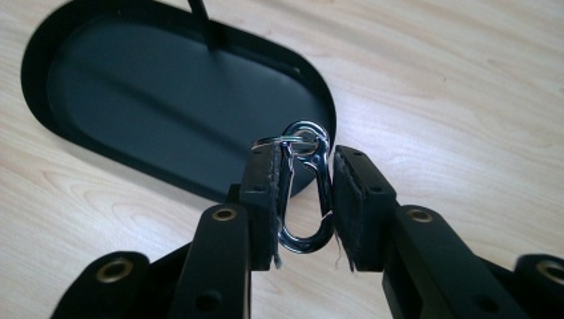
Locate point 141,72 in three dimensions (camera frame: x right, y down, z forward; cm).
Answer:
(-14.1, -8.8, 29.1)

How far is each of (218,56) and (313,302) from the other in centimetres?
25.1

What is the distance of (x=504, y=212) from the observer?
0.27 m

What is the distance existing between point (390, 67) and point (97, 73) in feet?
0.98

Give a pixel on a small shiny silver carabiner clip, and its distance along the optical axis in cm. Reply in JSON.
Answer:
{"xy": [303, 193], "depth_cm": 27.0}

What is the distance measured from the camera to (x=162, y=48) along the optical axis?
0.29 metres

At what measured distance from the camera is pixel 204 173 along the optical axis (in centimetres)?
27.3

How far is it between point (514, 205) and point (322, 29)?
25.3cm

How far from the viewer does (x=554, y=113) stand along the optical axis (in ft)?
0.94

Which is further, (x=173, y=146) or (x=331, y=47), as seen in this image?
(x=331, y=47)

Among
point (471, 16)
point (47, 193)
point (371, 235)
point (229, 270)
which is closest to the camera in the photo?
point (229, 270)

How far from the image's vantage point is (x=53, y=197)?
10.64 inches

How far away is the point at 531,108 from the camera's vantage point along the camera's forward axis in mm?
287

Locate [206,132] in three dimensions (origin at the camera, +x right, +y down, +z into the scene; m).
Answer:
(-0.072, -0.026, 0.279)

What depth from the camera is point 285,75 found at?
0.29 meters

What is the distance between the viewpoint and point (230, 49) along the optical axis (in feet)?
0.96

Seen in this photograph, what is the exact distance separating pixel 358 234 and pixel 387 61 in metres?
0.26

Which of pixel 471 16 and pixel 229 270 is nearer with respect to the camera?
pixel 229 270
